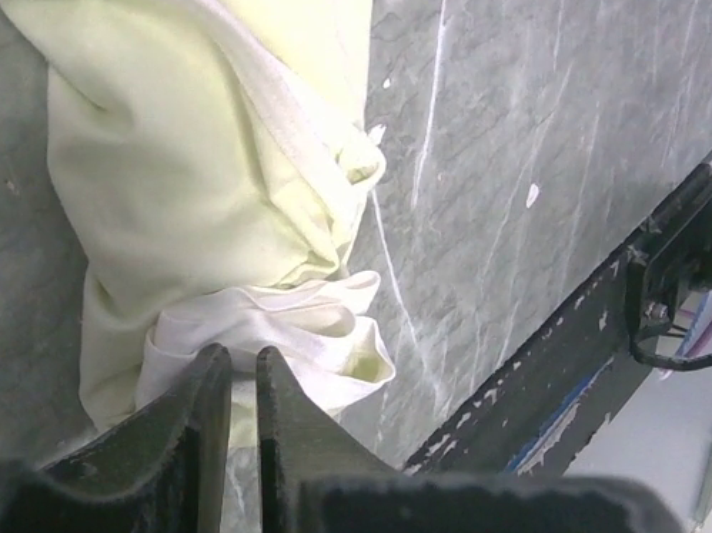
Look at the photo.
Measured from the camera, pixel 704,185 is 0.432 metres away.
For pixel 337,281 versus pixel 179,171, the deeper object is pixel 337,281.
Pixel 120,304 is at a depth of 0.127 metres.
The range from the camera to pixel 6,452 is 0.124 metres.
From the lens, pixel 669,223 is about 0.400 metres away.
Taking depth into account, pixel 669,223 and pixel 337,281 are 0.310 metres apart.
